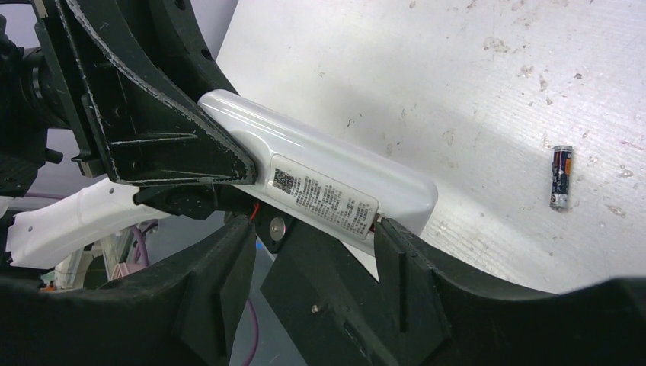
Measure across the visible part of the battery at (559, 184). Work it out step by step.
Physical size ≈ 4.3 cm
Edge pixels: (558, 210), (563, 145)
Apparent size = √((563 - 558)² + (210 - 145)²) = 65 px
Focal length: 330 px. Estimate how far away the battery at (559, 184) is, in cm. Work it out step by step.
Distance = focal length · physical size / apparent size = 330 · 4.3 / 65 = 21.8 cm
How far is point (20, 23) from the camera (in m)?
0.456
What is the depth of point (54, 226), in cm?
38.2
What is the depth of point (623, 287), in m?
0.034
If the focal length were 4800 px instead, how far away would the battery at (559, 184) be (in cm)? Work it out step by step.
Distance = focal length · physical size / apparent size = 4800 · 4.3 / 65 = 317.5 cm
